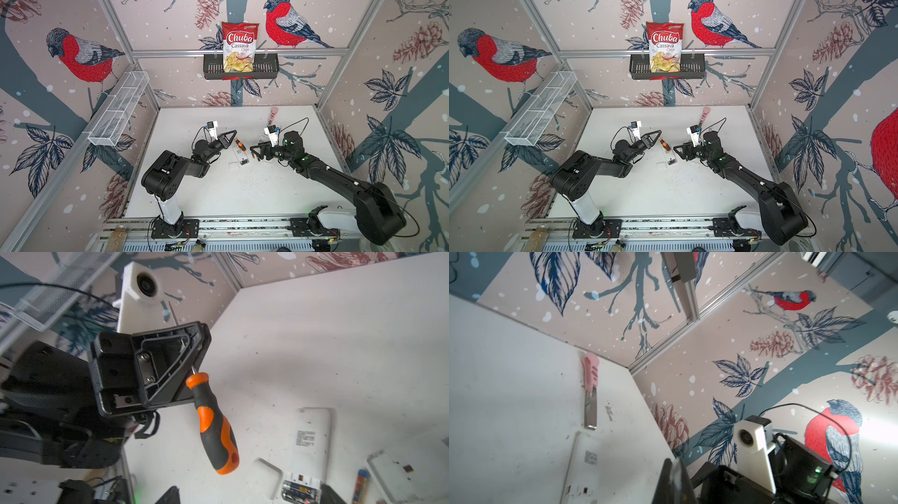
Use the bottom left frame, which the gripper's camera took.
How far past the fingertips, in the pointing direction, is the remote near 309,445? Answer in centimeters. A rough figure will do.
Estimated 13 centimeters.
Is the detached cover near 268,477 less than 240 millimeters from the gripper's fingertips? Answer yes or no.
yes
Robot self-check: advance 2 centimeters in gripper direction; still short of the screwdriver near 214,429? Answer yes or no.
yes
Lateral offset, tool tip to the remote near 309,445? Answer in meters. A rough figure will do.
For the remote near 309,445: 0.08 meters to the right.
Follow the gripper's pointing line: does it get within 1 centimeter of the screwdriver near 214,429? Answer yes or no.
no
